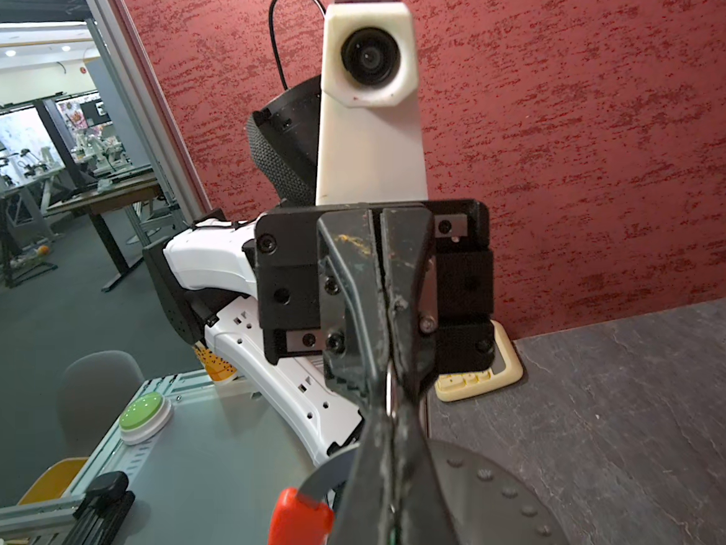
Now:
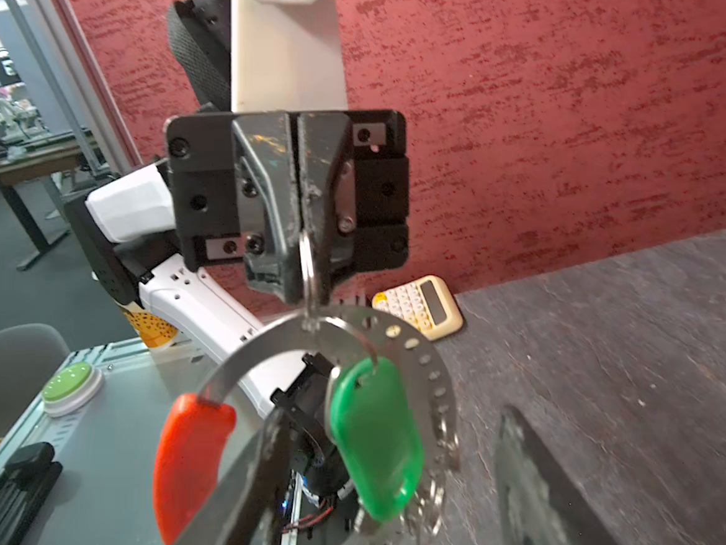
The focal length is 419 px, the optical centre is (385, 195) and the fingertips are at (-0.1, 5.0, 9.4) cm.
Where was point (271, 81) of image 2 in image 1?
[354, 176]
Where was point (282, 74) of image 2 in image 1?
[365, 169]
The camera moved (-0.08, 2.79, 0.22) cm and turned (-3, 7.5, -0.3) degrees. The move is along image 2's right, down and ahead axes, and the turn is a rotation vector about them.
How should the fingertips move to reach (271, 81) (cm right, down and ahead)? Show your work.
Match in image 1: (354, 176)
Lens distortion: small, but non-square pixels can throw off triangulation
Depth ~ 17.8 cm
Right of the camera ~ -4.8 cm
Down from the camera ~ -4.5 cm
From the fingertips = (right, down, depth) - fingertips = (-4.8, -4.5, 17.8) - (-0.1, 5.0, 9.4) = (-4.7, -9.5, 8.4) cm
Between the fingers? no
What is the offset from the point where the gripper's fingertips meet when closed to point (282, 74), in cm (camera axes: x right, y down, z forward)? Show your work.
Match in image 1: (365, 169)
Lens distortion: small, but non-square pixels can throw off triangulation
Depth ~ 17.7 cm
Right of the camera ~ -4.4 cm
Down from the camera ~ -4.7 cm
From the fingertips = (right, down, depth) - fingertips = (-4.4, -4.7, 17.7) - (-0.1, 5.0, 9.4) = (-4.3, -9.7, 8.3) cm
Between the fingers? no
